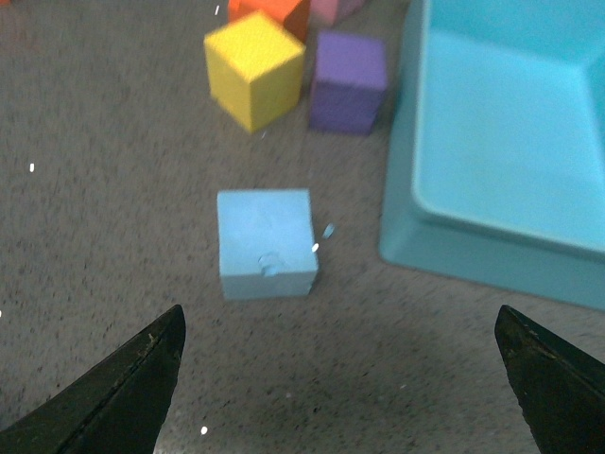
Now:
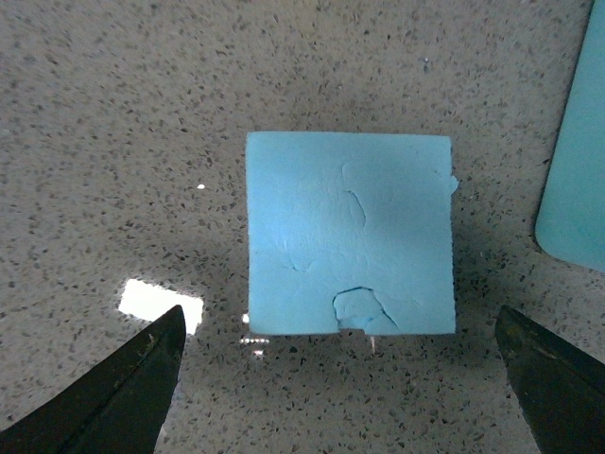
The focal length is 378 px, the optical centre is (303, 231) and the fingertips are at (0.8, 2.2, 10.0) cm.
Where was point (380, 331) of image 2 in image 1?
[282, 270]
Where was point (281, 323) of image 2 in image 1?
[235, 270]
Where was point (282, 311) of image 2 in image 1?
[235, 265]
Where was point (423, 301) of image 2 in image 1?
[300, 256]
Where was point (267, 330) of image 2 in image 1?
[228, 274]
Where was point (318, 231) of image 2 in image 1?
[251, 230]
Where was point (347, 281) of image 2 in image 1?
[265, 250]
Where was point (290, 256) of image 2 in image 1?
[238, 241]
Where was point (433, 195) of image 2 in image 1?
[302, 213]
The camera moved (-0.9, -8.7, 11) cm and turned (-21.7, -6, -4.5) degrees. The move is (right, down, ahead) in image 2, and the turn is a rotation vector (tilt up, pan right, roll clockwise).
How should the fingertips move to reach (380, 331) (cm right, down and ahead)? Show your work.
In image 1: (282, 270)
Lens distortion: small
Corrected for the turn = (282, 270) rotated by (21.7, 6, 4.5) degrees = (325, 124)
Shift in y = 124 - 331 = -207 px
Pixels from centre = 124 - 231 = -107 px
Depth = (focal length * move down - pixels from centre * move ahead) / shift = (378 * (-8.7) - (-107) * 11) / (-207) = (-3288.6 - (-1177)) / (-207) = -2111.6 / (-207) = 10.2 cm
Right of the camera = (x - centre x) * depth / focal length = (380 - 303) * 10.2 / 378 = 2.1 cm
Down from the camera = (y - centre y) * depth / focal length = (331 - 231) * 10.2 / 378 = 2.7 cm
Offset = (right, down, depth) - fingertips = (2.1, 2.7, 10.2) - (0.8, 2.2, 10.0) = (1.3, 0.5, 0.2) cm
Would the fingertips close on that exact spot? yes
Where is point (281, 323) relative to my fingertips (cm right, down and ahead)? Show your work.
In image 1: (235, 270)
Lens distortion: small
Corrected for the turn = (235, 270) rotated by (21.7, 6, 4.5) degrees = (277, 120)
Shift in y = 120 - 323 = -203 px
Pixels from centre = 120 - 231 = -111 px
Depth = (focal length * move down - pixels from centre * move ahead) / shift = (378 * (-8.7) - (-111) * 11) / (-203) = (-3288.6 - (-1221)) / (-203) = -2067.6 / (-203) = 10.2 cm
Right of the camera = (x - centre x) * depth / focal length = (281 - 303) * 10.2 / 378 = -0.6 cm
Down from the camera = (y - centre y) * depth / focal length = (323 - 231) * 10.2 / 378 = 2.5 cm
Offset = (right, down, depth) - fingertips = (-0.6, 2.5, 10.2) - (0.8, 2.2, 10.0) = (-1.4, 0.3, 0.2) cm
Would the fingertips close on that exact spot? yes
